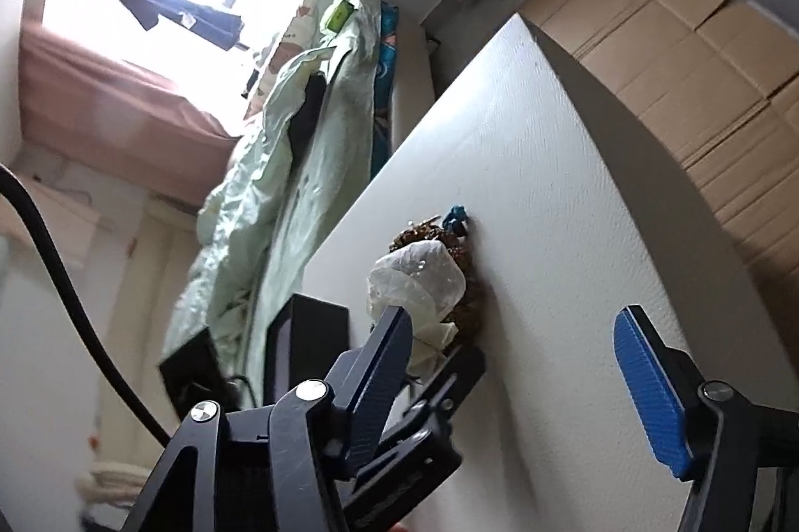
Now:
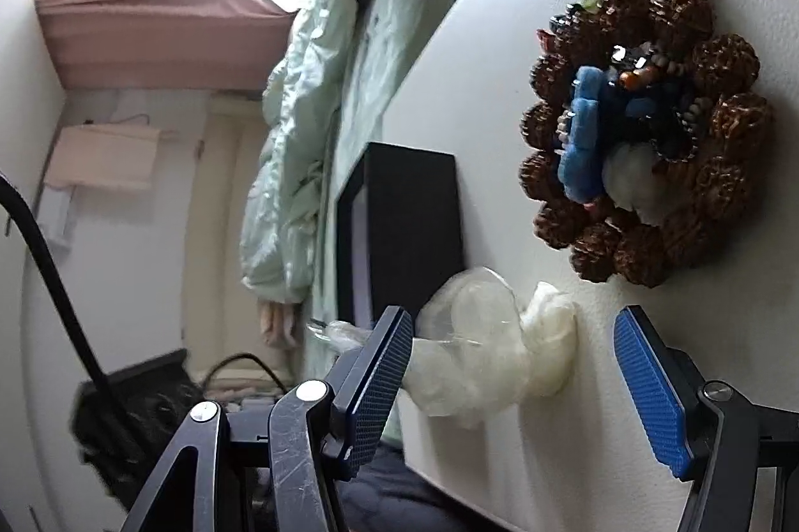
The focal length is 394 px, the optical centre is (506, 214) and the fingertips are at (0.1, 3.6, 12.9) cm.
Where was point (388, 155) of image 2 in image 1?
[309, 306]
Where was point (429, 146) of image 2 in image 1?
[335, 300]
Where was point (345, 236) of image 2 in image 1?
[276, 355]
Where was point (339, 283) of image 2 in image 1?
[265, 394]
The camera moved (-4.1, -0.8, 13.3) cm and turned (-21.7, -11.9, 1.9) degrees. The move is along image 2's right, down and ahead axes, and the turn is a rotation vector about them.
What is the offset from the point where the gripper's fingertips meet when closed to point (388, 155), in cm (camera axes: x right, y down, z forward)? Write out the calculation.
In image 1: (309, 306)
Lens distortion: too large to triangulate
Estimated depth ≈ 21.9 cm
Right of the camera ≈ -6.8 cm
Down from the camera ≈ -3.4 cm
Offset = (right, down, depth) - fingertips = (-6.8, -3.4, 21.9) - (0.1, 3.6, 12.9) = (-6.9, -7.0, 9.0) cm
If I closed now, would that point be between the fingertips? no
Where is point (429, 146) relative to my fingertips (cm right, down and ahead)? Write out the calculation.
In image 1: (335, 300)
Lens distortion: too large to triangulate
Estimated depth ≈ 28.1 cm
Right of the camera ≈ -5.7 cm
Down from the camera ≈ -5.0 cm
Offset = (right, down, depth) - fingertips = (-5.7, -5.0, 28.1) - (0.1, 3.6, 12.9) = (-5.8, -8.6, 15.2) cm
If I closed now, would that point be between the fingertips? no
